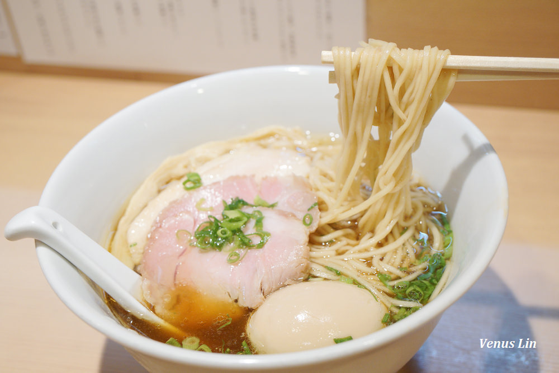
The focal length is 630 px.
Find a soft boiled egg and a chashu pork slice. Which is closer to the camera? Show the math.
Soft boiled egg: at (313, 316), depth ≈ 23.9 cm
Chashu pork slice: at (213, 264), depth ≈ 26.4 cm
Compare the depths: 23.9 < 26.4
Closer to the camera: soft boiled egg
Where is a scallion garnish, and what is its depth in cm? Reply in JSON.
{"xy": [232, 229], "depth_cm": 27.1}
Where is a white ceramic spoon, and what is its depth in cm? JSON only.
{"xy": [84, 258], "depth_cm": 24.0}
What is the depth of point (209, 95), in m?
0.328
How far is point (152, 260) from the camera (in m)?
0.271
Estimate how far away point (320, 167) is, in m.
0.324
